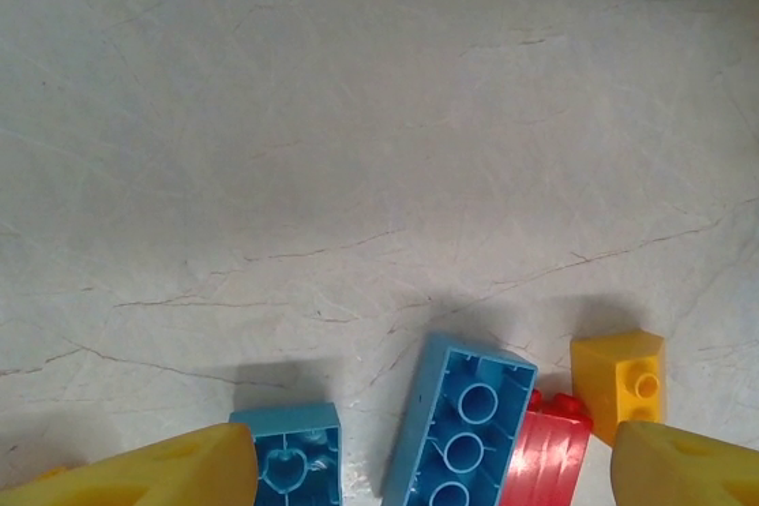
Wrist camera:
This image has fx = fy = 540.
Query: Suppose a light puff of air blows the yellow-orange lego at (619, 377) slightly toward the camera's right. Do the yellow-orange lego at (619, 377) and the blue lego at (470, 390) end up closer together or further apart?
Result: Further apart.
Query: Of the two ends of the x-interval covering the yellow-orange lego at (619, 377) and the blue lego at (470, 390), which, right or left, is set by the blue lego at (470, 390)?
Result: Left.
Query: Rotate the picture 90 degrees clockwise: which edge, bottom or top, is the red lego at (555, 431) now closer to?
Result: Bottom.
